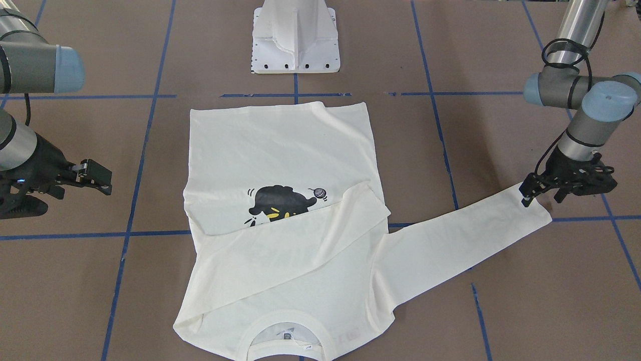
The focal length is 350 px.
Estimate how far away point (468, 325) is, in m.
0.755
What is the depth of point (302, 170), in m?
0.892
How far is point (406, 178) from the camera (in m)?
0.905
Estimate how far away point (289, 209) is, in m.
0.851
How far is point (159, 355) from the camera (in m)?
0.708
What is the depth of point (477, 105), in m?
1.015
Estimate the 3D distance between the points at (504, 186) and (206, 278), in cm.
77.6
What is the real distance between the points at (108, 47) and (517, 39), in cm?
129.2
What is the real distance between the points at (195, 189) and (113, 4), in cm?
75.3
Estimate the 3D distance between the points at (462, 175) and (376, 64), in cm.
42.7
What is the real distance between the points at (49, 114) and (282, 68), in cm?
64.3
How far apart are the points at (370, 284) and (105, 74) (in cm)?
94.6
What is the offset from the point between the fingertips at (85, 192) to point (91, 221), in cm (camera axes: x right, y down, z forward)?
-9.1, 7.4, 15.3
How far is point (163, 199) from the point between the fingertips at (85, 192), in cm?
19.7
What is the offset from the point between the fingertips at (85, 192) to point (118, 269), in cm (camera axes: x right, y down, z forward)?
-0.5, 17.8, 11.6
